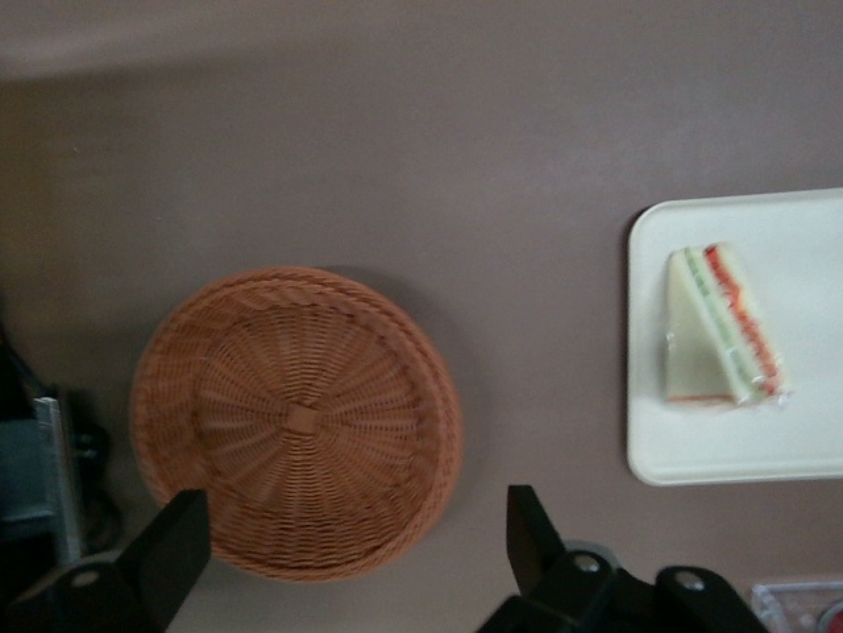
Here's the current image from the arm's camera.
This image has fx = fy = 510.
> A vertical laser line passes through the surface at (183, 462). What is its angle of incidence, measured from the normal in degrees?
about 58 deg
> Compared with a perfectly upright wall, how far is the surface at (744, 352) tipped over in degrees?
about 80 deg
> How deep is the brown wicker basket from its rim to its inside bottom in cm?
about 5 cm
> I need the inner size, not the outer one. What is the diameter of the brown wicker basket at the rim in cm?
about 27 cm
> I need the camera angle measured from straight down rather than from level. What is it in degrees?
about 11 deg
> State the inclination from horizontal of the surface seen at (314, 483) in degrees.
about 2 deg
